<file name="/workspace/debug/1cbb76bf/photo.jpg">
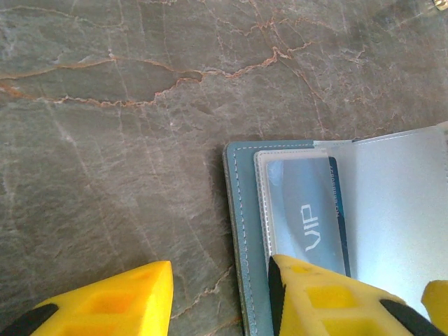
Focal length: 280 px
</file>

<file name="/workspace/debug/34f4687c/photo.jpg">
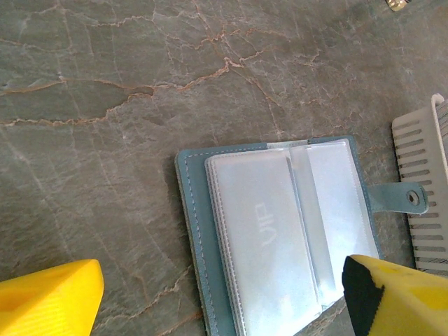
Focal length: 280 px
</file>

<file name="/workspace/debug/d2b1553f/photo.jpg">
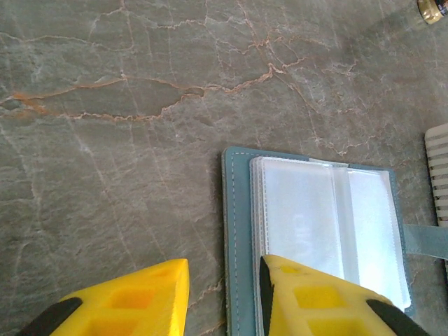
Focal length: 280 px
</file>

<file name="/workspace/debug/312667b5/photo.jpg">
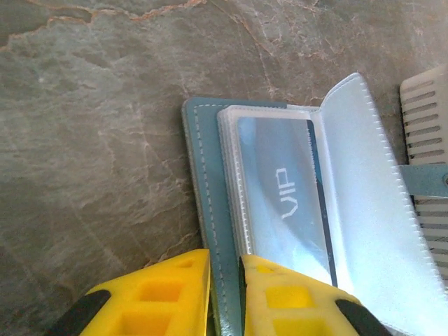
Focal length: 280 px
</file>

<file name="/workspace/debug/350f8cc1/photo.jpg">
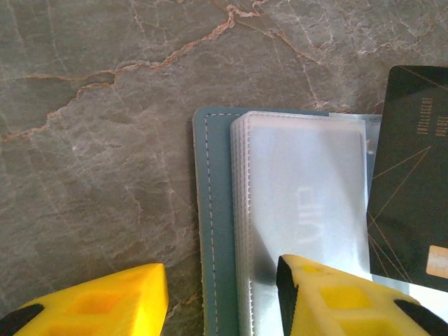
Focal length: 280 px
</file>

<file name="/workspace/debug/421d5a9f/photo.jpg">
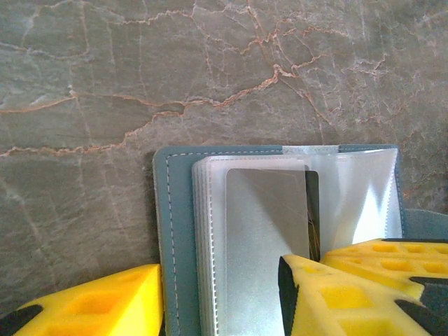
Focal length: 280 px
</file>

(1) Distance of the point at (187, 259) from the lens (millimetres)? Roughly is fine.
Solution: 99 millimeters
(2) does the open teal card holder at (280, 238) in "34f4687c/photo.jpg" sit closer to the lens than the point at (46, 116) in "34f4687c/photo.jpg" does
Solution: no
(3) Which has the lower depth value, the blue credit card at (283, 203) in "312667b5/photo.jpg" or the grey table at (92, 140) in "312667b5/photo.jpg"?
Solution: the grey table
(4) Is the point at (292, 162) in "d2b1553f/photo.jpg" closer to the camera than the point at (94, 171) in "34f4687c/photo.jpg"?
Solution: no
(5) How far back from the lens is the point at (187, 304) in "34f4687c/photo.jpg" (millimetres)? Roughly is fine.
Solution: 117 millimeters
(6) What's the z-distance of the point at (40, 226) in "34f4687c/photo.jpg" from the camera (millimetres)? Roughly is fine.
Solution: 91 millimeters
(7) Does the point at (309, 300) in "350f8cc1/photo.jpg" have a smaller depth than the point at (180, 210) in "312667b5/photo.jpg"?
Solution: yes
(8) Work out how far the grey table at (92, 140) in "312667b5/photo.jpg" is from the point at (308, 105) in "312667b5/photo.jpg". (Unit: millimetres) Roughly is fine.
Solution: 118 millimeters
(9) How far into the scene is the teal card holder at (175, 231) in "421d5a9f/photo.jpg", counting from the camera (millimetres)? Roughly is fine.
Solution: 96 millimeters
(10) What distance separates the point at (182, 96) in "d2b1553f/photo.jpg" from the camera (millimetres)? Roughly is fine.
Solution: 123 millimeters
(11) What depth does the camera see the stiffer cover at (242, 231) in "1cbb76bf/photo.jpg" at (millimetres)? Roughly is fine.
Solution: 109 millimeters
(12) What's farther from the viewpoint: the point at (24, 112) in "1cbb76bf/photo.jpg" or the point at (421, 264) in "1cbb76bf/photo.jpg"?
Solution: the point at (421, 264) in "1cbb76bf/photo.jpg"
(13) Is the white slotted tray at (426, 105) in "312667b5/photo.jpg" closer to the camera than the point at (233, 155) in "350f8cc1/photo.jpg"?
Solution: no
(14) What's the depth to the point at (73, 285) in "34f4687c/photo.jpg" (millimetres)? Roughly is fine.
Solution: 76 millimeters
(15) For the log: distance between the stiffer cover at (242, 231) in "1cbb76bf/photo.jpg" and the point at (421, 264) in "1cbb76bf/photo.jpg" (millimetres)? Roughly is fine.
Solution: 107 millimeters
